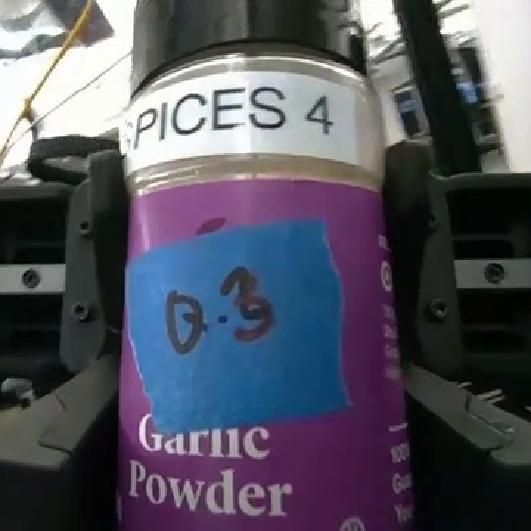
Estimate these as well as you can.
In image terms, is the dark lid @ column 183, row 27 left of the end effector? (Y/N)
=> Y.
